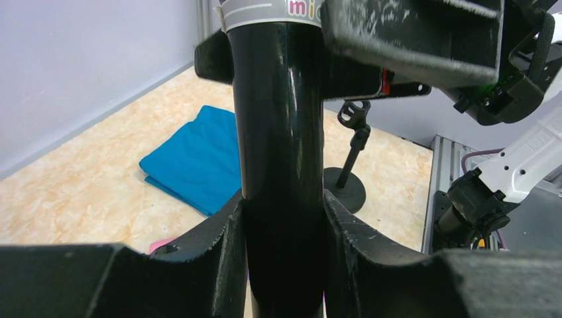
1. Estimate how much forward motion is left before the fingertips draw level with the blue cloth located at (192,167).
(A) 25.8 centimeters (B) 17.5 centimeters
A
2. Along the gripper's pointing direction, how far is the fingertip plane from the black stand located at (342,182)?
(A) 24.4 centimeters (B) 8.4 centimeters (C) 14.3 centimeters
A
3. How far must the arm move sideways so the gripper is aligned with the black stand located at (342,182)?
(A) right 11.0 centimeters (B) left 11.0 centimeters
A
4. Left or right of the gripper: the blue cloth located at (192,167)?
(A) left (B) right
A
